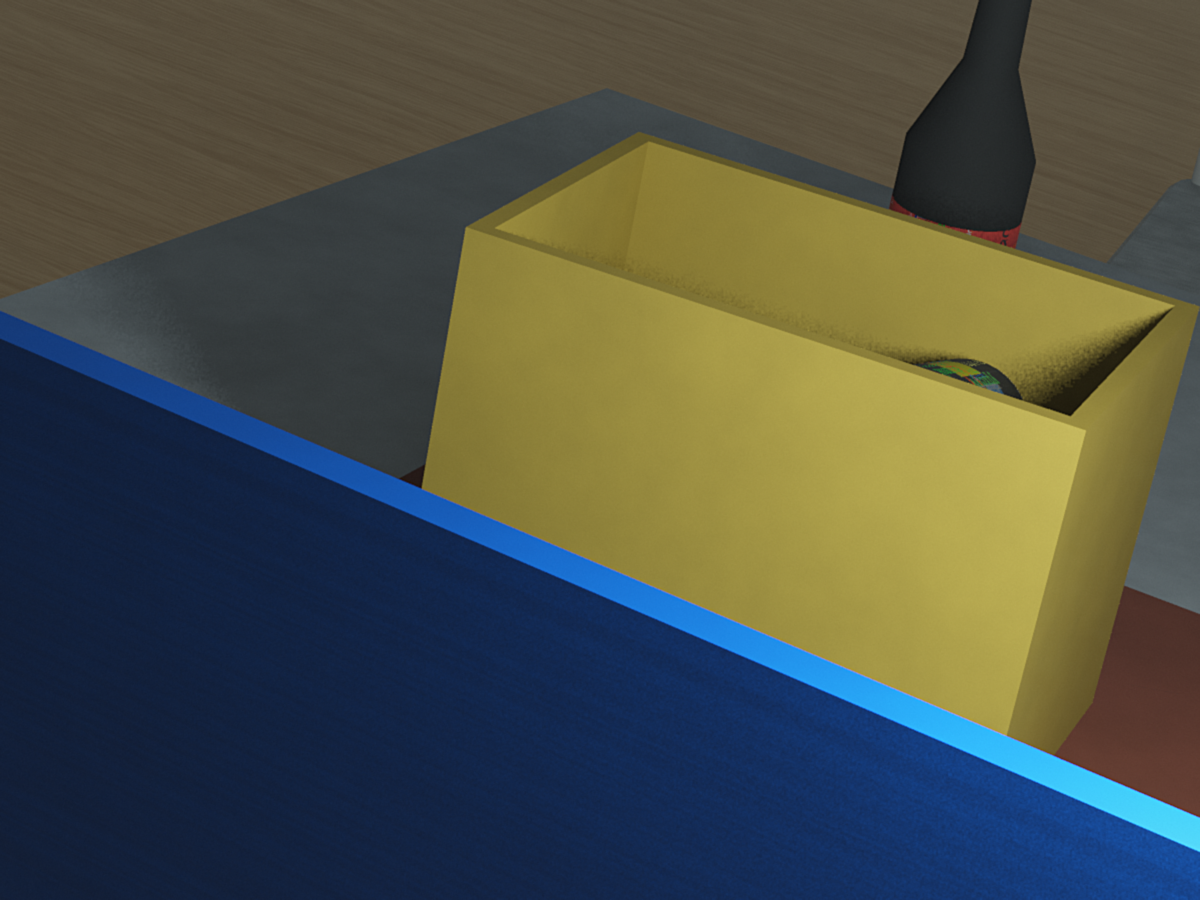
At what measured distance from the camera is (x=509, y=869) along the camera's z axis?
3.662 ft

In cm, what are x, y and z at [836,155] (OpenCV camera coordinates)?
(33.8, -42.1, 453.9)

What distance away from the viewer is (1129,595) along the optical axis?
1747mm

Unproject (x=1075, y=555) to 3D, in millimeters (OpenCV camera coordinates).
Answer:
(215, 48, 1435)

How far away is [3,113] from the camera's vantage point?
4.086 m

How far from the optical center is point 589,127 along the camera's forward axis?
2.331 m

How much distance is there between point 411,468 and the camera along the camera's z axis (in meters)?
1.734

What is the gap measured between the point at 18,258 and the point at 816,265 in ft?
7.213

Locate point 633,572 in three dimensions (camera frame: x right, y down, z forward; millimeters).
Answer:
(16, 57, 1473)

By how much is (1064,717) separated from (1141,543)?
286 mm

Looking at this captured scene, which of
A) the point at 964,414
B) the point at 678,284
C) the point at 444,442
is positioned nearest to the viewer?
the point at 964,414

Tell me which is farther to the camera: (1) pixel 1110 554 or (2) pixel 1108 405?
(1) pixel 1110 554

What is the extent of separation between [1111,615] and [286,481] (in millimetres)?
597

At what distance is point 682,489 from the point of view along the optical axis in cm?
144.9

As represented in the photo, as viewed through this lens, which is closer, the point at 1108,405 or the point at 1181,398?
the point at 1108,405

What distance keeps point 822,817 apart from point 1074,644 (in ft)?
1.616

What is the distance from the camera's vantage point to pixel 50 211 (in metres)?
3.802

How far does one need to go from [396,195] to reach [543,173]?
13.6 cm

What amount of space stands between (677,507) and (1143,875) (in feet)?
1.624

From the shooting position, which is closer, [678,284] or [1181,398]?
[678,284]

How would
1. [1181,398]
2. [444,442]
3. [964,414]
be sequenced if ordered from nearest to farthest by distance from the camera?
[964,414] → [444,442] → [1181,398]

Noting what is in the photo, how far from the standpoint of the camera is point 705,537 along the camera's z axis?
1452 mm

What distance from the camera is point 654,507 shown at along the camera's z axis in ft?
4.783
